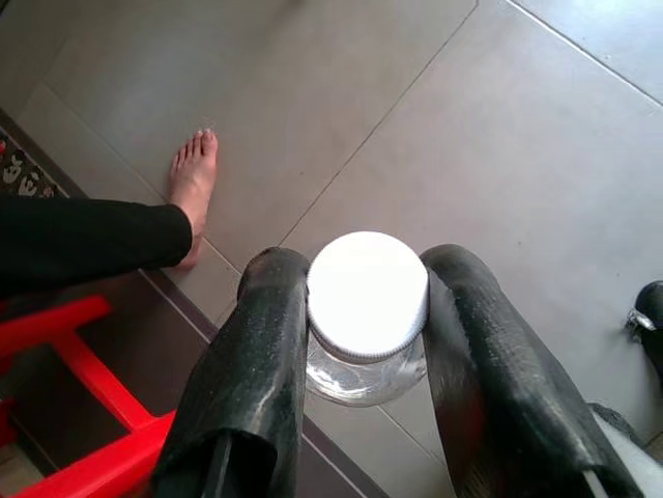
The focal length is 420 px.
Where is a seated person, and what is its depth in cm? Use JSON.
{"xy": [193, 187], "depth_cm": 69.5}
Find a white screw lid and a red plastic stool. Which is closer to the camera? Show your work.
White screw lid: pixel (368, 295), depth ~ 8.8 cm
Red plastic stool: pixel (112, 459), depth ~ 53.2 cm
Comparison: 8.8 < 53.2
Closer: white screw lid
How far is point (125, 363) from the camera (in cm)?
78.4
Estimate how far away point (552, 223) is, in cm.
60.1
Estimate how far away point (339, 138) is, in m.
0.676
